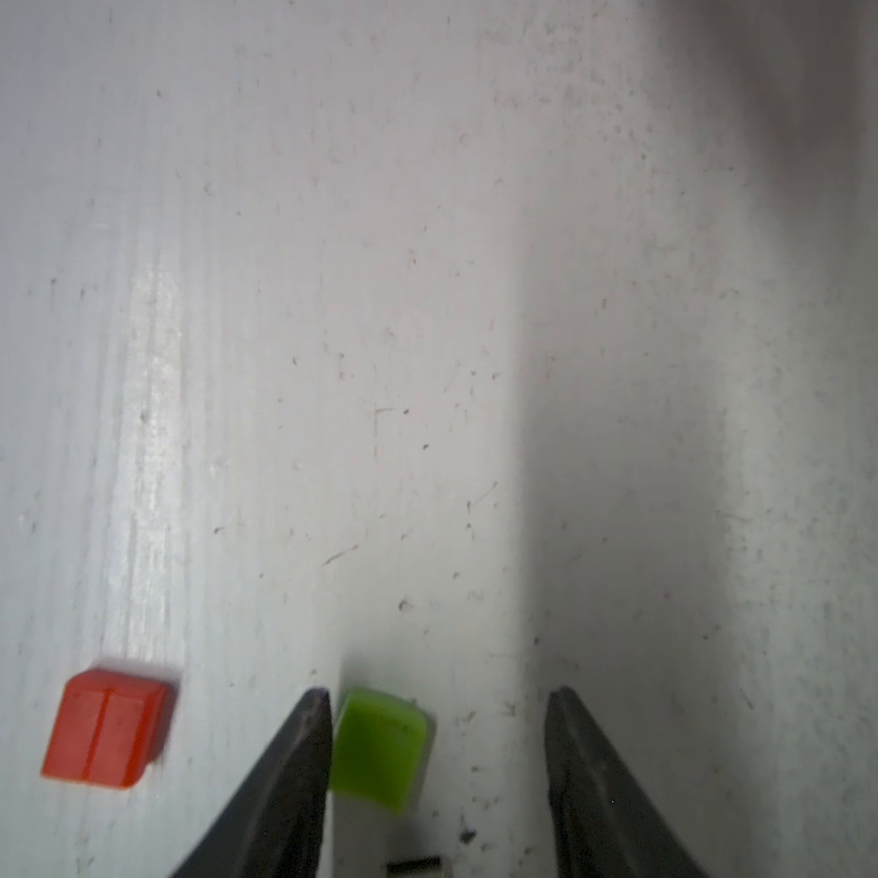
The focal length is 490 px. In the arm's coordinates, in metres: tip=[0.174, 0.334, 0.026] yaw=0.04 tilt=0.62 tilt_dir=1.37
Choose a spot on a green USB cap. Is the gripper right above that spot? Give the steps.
Green USB cap: at (380, 750)
Where the gripper would land: (430, 687)
Offset right in the image ≈ -0.011 m
Offset up in the image ≈ -0.009 m
Image right, in the arm's axes = (cos(yaw), sin(yaw)) = (cos(0.04), sin(0.04)) = (0.999, 0.040)
Image up, in the arm's axes = (-sin(yaw), cos(yaw)) = (-0.040, 0.999)
Move = offset right * image right + offset up * image up = -0.011 * (0.999, 0.040) + (-0.009) * (-0.040, 0.999) = (-0.011, -0.009) m
Target = tip + move = (0.174, 0.334) + (-0.011, -0.009) = (0.163, 0.325) m
Distance to move = sqrt((-0.011)^2 + (-0.009)^2) = 0.014 m
Lined up (within 0.02 m)? 0.014 < 0.02, so yes
